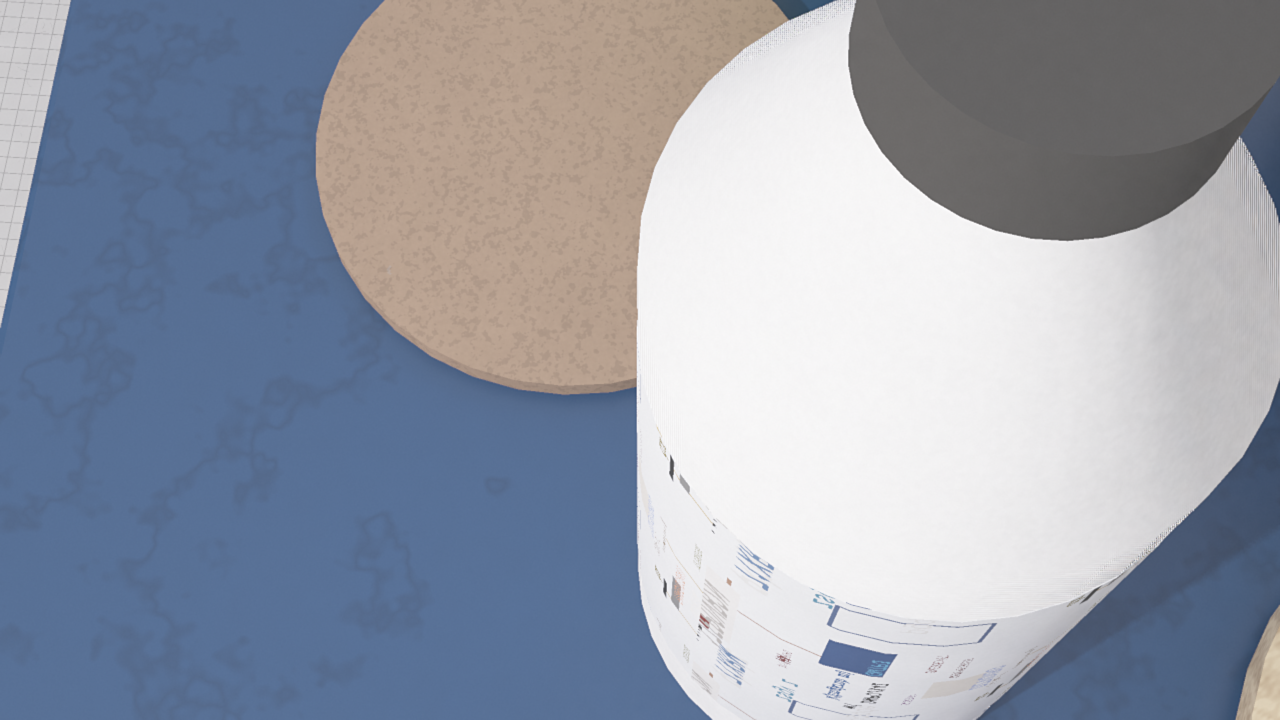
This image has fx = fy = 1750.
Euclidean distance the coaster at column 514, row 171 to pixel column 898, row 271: 16.2 centimeters.
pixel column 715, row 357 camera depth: 15.5 centimeters.
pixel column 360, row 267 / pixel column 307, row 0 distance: 5.5 centimeters.
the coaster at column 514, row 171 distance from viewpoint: 29.2 centimeters.
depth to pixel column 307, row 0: 30.8 centimeters.
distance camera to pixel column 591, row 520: 27.4 centimeters.
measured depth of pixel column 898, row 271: 13.7 centimeters.
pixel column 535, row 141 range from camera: 29.4 centimeters.
